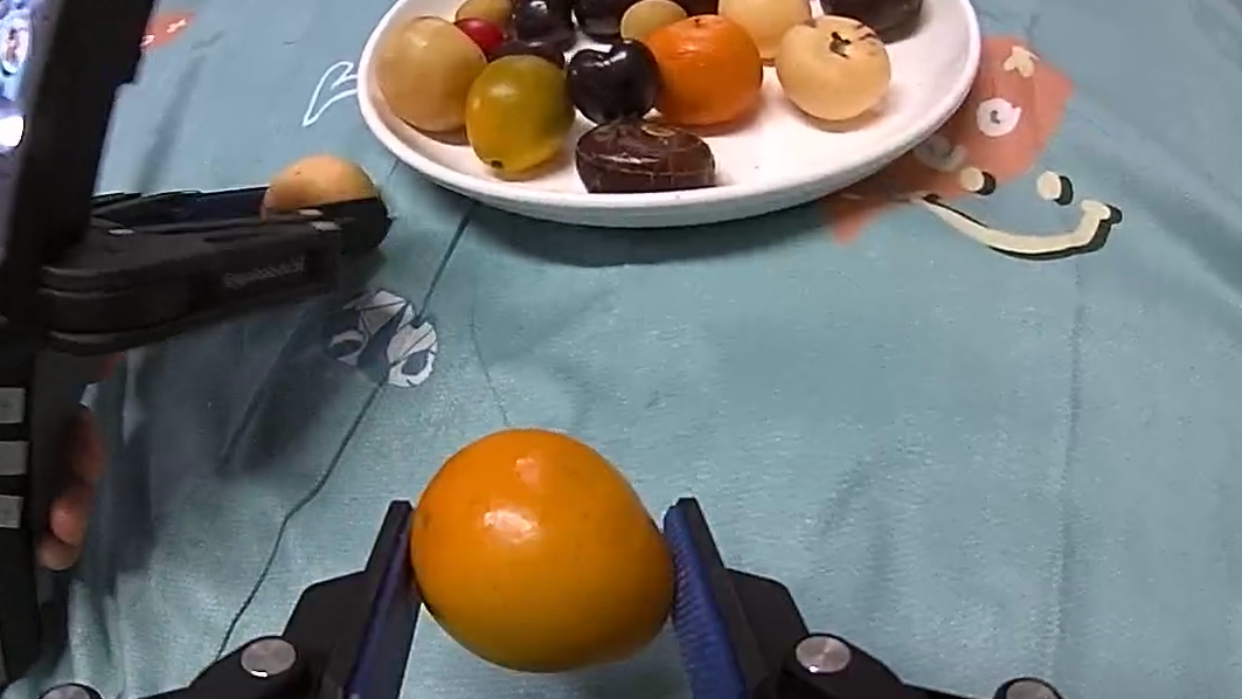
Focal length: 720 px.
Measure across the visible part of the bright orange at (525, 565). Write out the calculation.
True span ≈ 3.6 cm
Edge pixels: (438, 624), (636, 492)
Span in pixels = sqrt((636 - 438)^2 + (624 - 492)^2) = 238 px
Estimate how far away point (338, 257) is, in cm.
19.6
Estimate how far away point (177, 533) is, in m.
0.200
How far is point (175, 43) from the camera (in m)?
0.455
